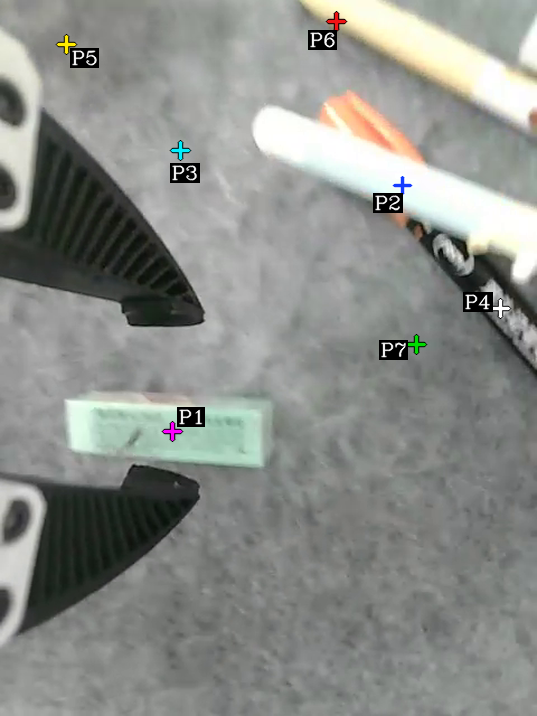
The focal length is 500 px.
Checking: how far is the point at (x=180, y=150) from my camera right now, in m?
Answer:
0.169
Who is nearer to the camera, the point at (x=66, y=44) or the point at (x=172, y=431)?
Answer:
point at (x=172, y=431)
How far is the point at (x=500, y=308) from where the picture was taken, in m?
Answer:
0.143
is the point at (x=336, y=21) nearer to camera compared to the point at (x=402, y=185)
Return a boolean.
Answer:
False
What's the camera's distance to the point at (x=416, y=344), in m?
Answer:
0.150
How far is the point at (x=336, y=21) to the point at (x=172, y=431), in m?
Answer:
0.135
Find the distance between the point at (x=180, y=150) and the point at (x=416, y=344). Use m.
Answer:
0.100
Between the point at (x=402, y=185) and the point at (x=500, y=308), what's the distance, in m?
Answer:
0.044
